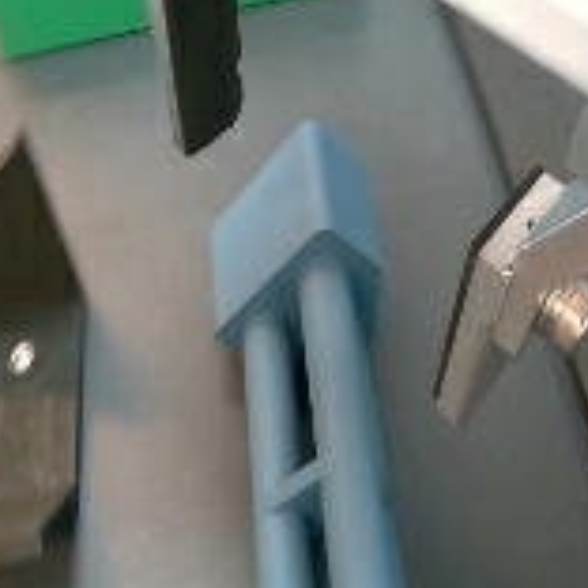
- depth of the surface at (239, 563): 8.4 in.
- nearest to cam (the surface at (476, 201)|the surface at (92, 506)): The surface at (92, 506).
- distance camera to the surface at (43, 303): 10.3 in.
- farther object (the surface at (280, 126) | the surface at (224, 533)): The surface at (280, 126).
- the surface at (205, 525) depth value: 8.7 in.
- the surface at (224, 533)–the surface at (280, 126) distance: 6.8 in.
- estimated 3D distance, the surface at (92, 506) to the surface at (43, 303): 3.0 in.
